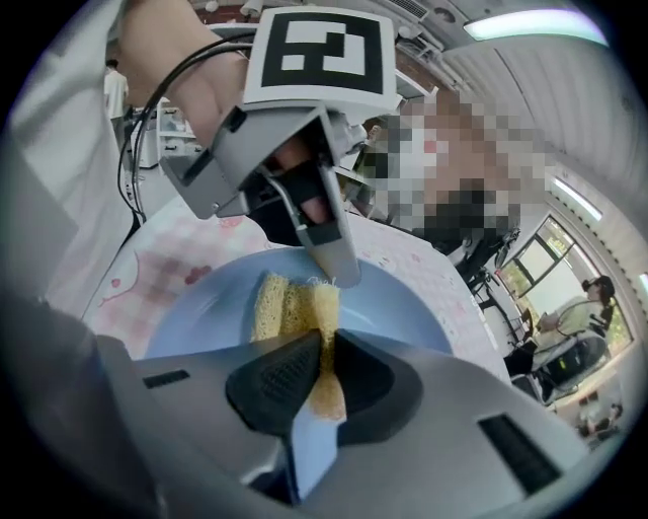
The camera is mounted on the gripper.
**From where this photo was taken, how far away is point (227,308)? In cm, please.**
11.6

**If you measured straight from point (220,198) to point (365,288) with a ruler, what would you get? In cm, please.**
14.0

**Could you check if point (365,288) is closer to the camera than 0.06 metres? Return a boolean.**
False

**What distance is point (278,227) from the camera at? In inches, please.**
5.5

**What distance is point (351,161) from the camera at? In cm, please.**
157.2

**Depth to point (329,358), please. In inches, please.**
3.9

